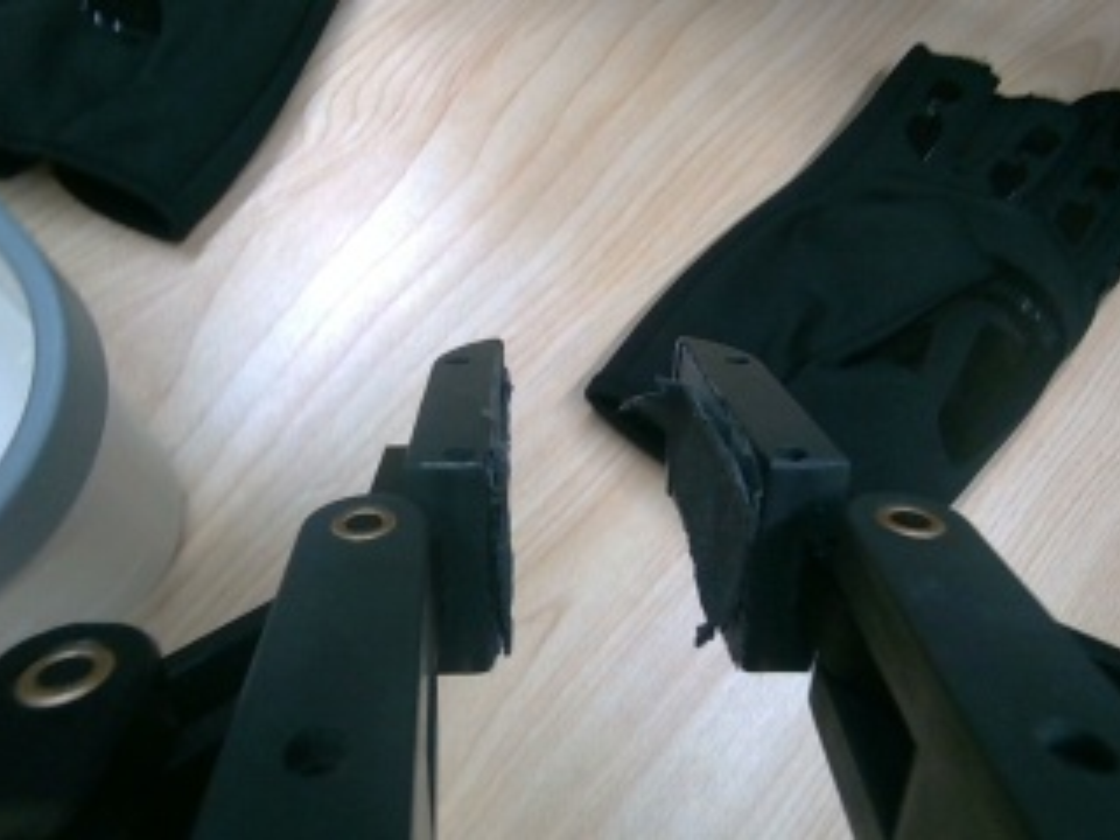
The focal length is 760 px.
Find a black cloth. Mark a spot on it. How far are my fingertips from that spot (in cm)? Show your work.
Where the fingertips would meet: at (607, 433), depth ≈ 11.2 cm
Black cloth: at (908, 281), depth ≈ 22.1 cm
Ahead = object depth − fingertip depth = 22.1 − 11.2 = 10.9 cm
Right of the fingertips ≈ 9.8 cm
Down from the fingertips ≈ -4.3 cm
Straight-line distance = √(ahead² + right² + down²) = √(10.9² + 9.8² + (-4.3)²) = 15.3 cm
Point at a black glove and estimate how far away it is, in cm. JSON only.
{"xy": [120, 89], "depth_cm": 21.0}
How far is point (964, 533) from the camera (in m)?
0.073
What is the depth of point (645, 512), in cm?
20.4
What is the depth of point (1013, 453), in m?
0.225
